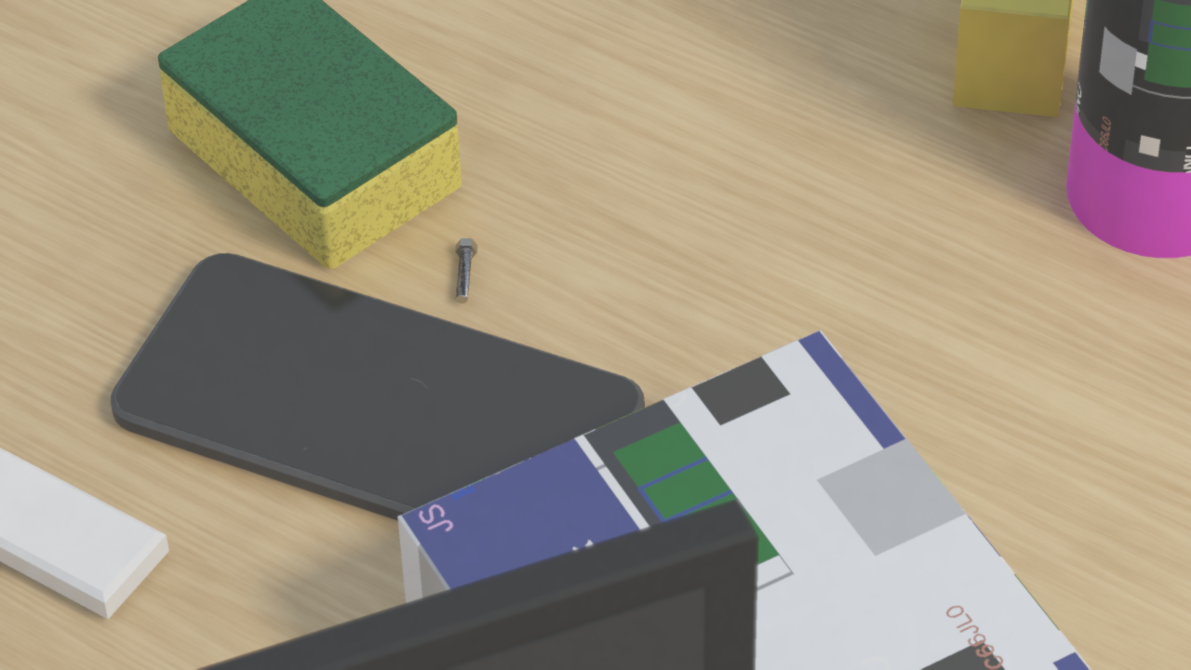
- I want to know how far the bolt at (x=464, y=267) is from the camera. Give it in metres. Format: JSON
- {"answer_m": 1.198}
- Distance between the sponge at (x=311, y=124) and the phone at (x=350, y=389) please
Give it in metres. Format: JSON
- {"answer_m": 0.093}
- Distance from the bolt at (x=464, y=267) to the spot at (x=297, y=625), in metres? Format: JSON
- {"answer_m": 0.145}
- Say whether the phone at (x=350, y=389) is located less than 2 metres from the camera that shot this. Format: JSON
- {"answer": true}
